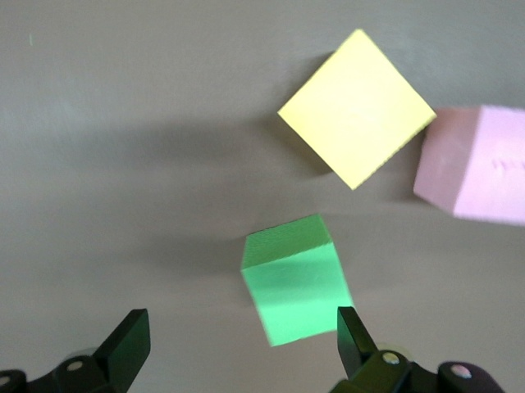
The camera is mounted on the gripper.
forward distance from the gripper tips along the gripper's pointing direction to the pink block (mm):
20
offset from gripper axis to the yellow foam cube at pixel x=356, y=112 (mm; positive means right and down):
[+61, -104]
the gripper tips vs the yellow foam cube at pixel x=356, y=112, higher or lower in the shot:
lower
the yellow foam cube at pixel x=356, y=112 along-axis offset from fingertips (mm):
19
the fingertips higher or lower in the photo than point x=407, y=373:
higher
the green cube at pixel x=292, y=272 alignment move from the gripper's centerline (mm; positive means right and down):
[+28, -9]
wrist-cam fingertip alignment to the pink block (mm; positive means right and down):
[+127, -72]
